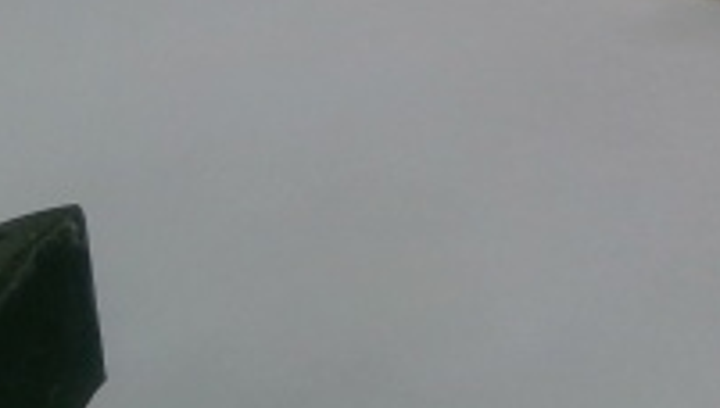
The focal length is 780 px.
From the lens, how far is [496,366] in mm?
208

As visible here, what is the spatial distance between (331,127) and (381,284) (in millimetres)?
90

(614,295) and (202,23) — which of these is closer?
(614,295)

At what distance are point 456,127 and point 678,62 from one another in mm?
128

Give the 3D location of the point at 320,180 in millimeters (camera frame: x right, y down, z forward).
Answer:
(-13, -8, 273)

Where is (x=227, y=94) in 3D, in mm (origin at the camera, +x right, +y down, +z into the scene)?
(-54, -45, 320)

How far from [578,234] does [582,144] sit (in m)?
0.057

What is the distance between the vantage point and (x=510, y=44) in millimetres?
365

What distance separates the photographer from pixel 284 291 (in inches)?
9.02

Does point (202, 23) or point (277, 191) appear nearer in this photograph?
point (277, 191)

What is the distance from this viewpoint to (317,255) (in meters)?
0.242

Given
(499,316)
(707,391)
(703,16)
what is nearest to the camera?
(707,391)

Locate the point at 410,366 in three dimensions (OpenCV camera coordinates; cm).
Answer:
(1.3, 4.3, 20.7)

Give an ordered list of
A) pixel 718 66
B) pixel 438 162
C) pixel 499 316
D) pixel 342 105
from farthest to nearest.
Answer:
pixel 718 66, pixel 342 105, pixel 438 162, pixel 499 316

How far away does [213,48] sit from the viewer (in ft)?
1.161

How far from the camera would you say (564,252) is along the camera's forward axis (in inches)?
9.66

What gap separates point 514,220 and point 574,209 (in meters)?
0.023

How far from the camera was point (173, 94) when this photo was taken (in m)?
0.319

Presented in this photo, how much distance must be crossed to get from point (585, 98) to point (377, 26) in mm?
109

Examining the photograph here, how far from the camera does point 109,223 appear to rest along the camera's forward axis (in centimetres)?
25.2

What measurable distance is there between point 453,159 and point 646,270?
0.081 meters

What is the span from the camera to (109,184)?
10.57 inches

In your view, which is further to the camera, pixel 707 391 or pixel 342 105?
pixel 342 105
